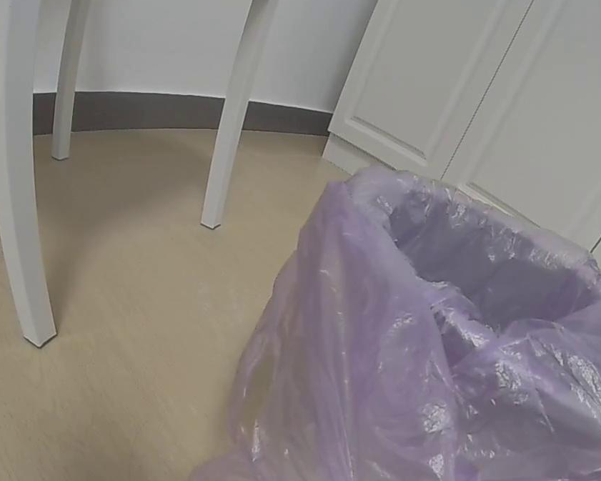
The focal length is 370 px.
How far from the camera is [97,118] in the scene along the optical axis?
84.5 cm

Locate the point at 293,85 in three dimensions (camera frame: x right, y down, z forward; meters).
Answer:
(-0.030, -0.507, 1.209)

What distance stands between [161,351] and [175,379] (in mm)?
38

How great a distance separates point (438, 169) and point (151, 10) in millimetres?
778

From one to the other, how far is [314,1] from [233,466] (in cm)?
121.4

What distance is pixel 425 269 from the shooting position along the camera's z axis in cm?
28.0

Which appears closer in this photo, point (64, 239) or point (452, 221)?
point (452, 221)

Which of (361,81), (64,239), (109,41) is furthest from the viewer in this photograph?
(361,81)

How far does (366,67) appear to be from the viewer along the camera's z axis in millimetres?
1010

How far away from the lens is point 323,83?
128.8cm

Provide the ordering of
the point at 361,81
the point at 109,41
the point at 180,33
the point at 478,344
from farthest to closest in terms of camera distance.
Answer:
1. the point at 361,81
2. the point at 180,33
3. the point at 109,41
4. the point at 478,344

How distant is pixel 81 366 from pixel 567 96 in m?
0.956

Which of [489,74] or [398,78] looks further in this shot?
[398,78]

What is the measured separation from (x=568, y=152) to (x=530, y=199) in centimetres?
13.4

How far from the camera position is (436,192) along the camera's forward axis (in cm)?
26.8

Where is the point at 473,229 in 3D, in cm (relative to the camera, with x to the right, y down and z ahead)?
(13.5, -1.2, 27.6)

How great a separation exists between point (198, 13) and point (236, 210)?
0.561 meters

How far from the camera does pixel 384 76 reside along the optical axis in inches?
38.47

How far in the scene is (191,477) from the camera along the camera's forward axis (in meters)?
0.259

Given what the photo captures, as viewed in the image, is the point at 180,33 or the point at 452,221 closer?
the point at 452,221

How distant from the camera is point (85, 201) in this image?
57.8cm

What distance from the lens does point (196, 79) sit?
0.982 m

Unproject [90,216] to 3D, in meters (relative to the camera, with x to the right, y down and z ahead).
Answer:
(-0.321, -0.047, 0.545)
